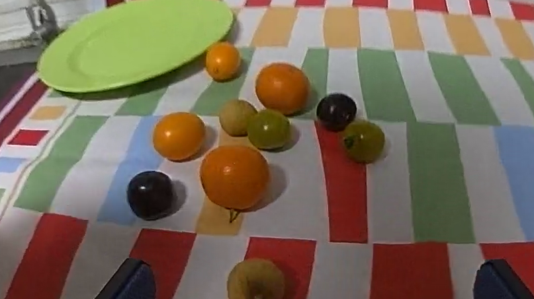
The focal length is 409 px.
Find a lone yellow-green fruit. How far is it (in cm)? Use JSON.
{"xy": [255, 287], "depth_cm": 17.6}
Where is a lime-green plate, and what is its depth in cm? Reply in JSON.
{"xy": [136, 43], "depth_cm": 40.5}
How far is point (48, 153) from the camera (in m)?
0.28
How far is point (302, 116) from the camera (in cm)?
30.5
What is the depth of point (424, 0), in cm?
47.4
